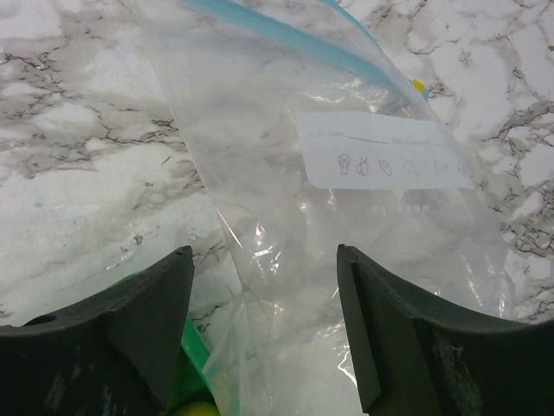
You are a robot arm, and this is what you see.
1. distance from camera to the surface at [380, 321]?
8.7 centimeters.
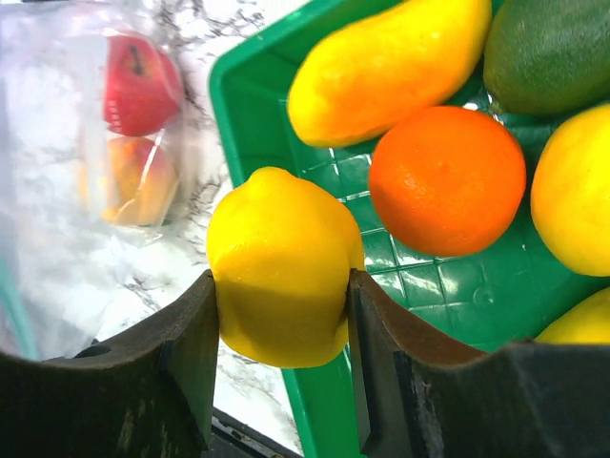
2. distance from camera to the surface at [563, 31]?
14.2 centimeters.
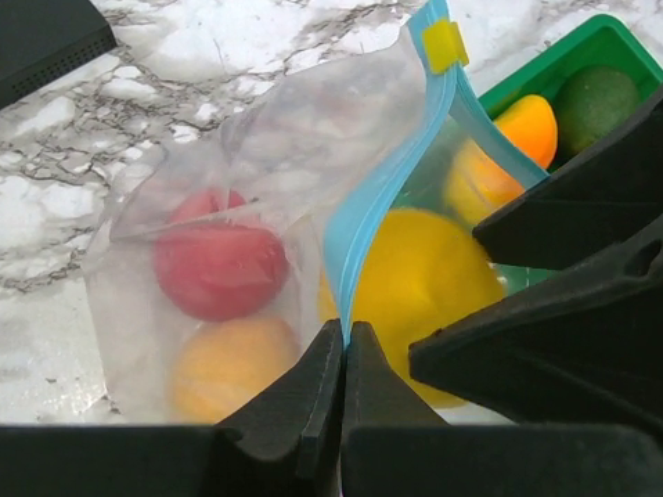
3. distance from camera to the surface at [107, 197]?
37.5 centimeters.
